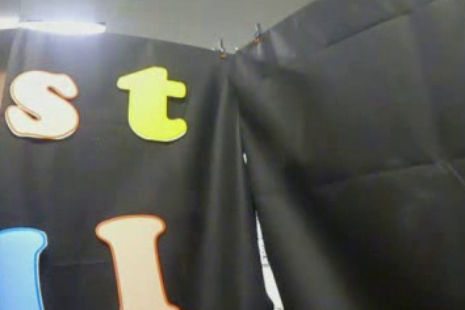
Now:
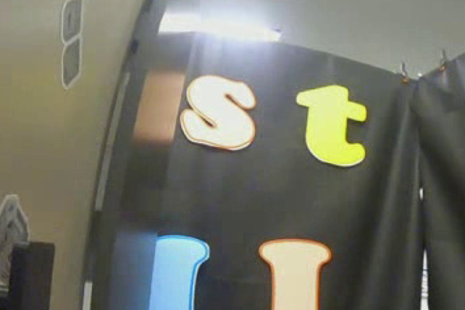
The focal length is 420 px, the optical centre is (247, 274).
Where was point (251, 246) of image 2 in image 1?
[87, 228]
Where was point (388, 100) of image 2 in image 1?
[206, 75]
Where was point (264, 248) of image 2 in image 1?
[100, 229]
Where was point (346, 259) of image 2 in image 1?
[181, 228]
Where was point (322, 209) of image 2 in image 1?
[151, 184]
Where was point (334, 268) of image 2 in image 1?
[170, 238]
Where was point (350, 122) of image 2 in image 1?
[170, 100]
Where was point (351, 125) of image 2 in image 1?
[171, 102]
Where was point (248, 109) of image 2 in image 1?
[71, 99]
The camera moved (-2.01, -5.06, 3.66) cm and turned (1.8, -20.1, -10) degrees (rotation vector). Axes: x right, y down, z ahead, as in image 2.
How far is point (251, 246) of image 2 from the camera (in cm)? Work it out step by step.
Same point in image 1: (87, 228)
Lens distortion: too large to triangulate
Estimated depth ≈ 93.5 cm
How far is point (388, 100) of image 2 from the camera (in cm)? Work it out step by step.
Same point in image 1: (206, 75)
Lens distortion: too large to triangulate
Estimated depth ≈ 112.0 cm
